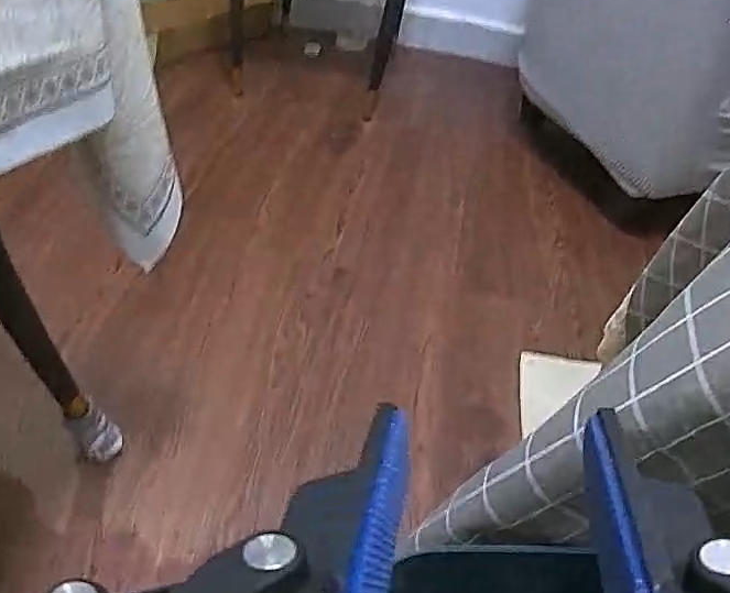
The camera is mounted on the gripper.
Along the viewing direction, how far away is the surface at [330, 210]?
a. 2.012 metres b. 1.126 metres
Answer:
b
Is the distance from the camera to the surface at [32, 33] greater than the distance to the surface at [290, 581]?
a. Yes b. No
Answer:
a
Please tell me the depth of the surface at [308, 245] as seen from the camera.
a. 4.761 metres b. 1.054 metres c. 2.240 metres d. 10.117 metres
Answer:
b
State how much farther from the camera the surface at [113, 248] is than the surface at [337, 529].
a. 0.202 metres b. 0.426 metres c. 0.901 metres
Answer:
c
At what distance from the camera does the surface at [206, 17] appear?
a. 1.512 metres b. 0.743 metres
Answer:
a
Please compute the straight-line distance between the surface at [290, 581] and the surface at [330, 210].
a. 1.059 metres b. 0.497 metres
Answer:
a
